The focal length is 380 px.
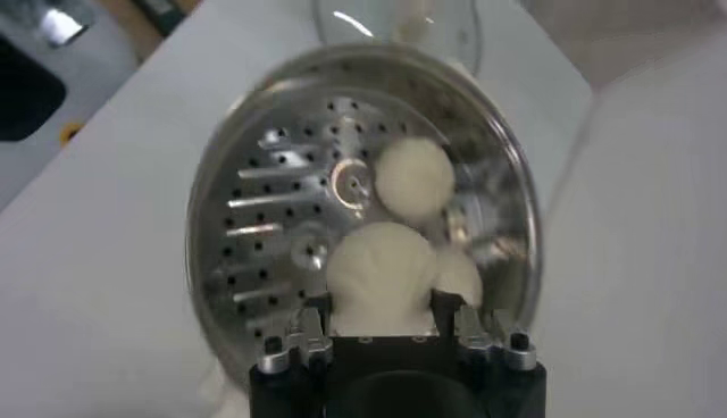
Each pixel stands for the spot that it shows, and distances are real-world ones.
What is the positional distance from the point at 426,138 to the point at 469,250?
0.121m

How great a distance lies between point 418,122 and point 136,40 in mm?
1050

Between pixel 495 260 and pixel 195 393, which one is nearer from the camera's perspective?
pixel 495 260

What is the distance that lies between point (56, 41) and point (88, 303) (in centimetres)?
72.9

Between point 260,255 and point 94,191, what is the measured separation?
0.221 metres

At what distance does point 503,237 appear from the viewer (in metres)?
0.360

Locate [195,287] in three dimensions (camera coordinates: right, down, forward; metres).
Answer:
(-0.115, 0.049, 0.252)

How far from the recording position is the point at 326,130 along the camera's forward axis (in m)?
0.337

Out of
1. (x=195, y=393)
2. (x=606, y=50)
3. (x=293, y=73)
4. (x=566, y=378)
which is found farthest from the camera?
(x=606, y=50)

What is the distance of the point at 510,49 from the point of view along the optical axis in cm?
64.4

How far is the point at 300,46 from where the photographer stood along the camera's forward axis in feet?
1.625

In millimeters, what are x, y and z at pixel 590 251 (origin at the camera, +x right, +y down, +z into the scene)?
(329, 52, 547)

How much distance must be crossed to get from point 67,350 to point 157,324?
0.080 metres

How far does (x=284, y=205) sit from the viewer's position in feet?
1.037

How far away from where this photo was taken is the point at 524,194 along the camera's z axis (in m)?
0.340

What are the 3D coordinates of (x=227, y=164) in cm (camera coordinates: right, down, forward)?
(-10.9, -4.1, 29.3)

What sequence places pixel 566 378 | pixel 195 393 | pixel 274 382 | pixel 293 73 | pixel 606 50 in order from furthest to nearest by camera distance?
pixel 606 50
pixel 566 378
pixel 195 393
pixel 293 73
pixel 274 382

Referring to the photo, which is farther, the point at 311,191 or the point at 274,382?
the point at 311,191

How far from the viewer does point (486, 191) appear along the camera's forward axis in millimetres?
373

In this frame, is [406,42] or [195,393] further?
[406,42]

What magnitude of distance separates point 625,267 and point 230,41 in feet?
1.912

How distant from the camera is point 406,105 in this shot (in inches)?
14.34

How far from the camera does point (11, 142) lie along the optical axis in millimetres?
751
